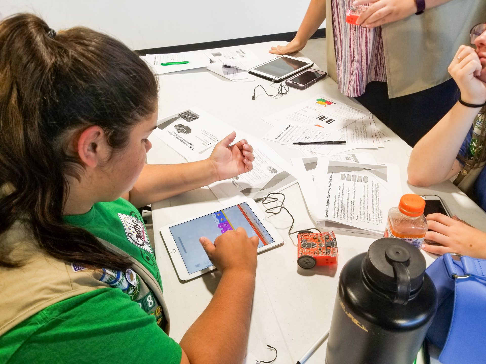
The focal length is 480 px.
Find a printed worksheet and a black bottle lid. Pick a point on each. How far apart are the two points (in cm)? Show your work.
Printed worksheet: pixel (318, 114), depth ≈ 121.5 cm
Black bottle lid: pixel (395, 268), depth ≈ 55.9 cm
Offset across the image ≈ 27.2 cm
Depth offset = 121.5 - 55.9 = 65.6 cm
Straight-line distance = √(offset across the image² + depth offset²) = √(27.2² + 65.6²) = 71.0 cm
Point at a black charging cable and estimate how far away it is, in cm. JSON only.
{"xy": [280, 209], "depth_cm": 93.0}
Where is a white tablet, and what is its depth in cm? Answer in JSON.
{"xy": [212, 229], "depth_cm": 88.6}
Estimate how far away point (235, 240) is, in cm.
82.4
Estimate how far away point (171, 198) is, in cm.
97.8
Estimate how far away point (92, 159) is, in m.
0.646
